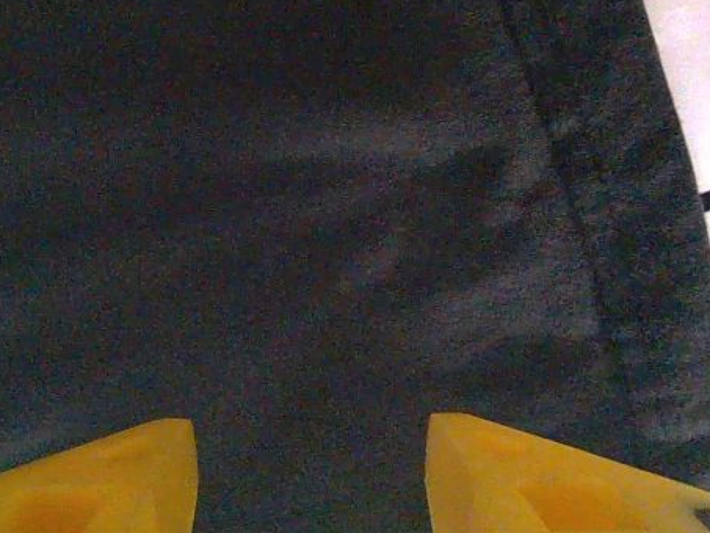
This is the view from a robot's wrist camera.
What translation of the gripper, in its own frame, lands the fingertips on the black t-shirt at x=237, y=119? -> 1.6 centimetres to the left; 3.1 centimetres up; 6.6 centimetres forward.
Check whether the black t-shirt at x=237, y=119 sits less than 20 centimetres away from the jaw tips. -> Yep.
